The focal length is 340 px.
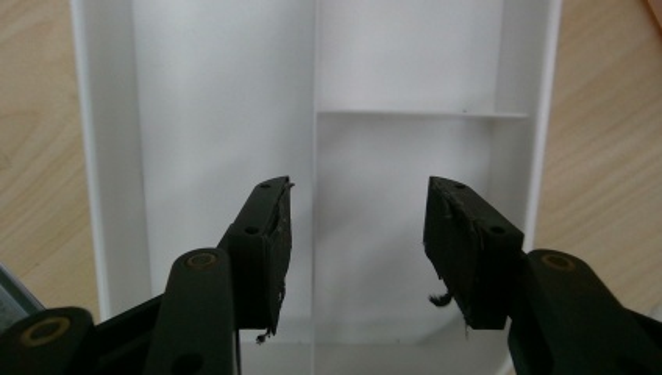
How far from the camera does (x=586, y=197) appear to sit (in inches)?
5.83

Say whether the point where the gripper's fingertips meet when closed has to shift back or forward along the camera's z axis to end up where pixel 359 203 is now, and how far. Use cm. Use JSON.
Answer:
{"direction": "forward", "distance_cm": 3.5}

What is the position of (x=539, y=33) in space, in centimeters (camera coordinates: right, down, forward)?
(7.2, -5.3, 11.6)

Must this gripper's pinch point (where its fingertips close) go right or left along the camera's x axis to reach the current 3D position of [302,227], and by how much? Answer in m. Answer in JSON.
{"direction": "left", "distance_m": 0.022}

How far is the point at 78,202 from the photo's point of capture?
148 mm

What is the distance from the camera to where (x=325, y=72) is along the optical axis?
14.0cm

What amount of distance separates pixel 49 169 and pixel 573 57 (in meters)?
0.227

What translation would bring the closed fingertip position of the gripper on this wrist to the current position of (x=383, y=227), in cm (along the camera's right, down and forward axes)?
(1.4, 1.0, 3.6)

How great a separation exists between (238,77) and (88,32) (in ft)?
0.168

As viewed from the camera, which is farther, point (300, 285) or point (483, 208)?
point (300, 285)

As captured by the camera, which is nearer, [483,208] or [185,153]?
[483,208]

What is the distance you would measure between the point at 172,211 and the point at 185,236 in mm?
12

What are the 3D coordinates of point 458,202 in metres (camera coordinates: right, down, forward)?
(0.032, 0.004, 0.086)

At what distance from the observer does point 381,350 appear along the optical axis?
155mm

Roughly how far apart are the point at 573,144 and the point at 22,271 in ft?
0.822

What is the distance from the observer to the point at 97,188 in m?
0.119

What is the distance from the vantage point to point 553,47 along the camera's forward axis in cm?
11.2

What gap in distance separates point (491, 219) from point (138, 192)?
0.136m

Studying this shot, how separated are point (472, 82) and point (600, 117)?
0.189 feet

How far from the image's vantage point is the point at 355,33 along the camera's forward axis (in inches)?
5.40

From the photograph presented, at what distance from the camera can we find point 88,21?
0.377ft

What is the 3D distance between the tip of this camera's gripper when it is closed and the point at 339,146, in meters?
0.040

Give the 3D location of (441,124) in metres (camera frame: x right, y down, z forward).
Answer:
(0.046, -0.027, 0.143)

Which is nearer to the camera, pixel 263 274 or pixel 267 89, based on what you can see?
pixel 263 274

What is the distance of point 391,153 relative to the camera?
14.5cm
